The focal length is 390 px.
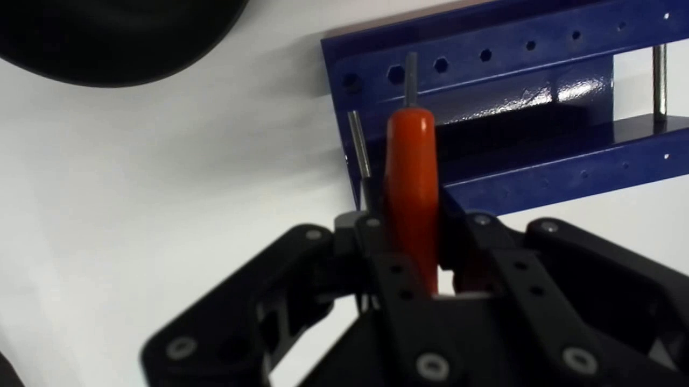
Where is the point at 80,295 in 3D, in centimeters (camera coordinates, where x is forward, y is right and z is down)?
(29.8, -20.1, 7.6)

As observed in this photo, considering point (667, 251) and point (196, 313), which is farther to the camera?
point (667, 251)

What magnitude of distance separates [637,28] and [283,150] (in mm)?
214

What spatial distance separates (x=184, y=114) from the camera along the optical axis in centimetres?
26.7

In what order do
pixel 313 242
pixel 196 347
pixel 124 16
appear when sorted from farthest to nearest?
pixel 124 16
pixel 313 242
pixel 196 347

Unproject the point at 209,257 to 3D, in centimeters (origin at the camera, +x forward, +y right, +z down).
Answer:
(29.3, -10.2, 4.6)

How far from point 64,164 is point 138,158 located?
51mm

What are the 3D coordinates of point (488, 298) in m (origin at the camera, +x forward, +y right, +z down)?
(0.095, 0.034, 0.025)

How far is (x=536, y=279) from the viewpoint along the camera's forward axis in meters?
0.092

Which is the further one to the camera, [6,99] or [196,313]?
[6,99]

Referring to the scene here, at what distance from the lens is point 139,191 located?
0.916ft

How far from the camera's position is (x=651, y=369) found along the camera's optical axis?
2.90 inches

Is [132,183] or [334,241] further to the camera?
[132,183]

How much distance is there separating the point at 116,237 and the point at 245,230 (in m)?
0.094

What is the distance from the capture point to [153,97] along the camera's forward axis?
264 mm

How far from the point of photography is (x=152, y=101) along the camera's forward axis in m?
0.264

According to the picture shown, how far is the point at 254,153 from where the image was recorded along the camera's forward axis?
0.901 ft

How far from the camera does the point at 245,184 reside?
28.0 cm

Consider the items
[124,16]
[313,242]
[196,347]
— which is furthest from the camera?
[124,16]

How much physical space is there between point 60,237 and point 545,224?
1.034ft

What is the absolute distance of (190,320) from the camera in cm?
8.6

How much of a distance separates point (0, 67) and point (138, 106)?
0.087 metres

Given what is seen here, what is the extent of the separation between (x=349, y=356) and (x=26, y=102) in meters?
0.296
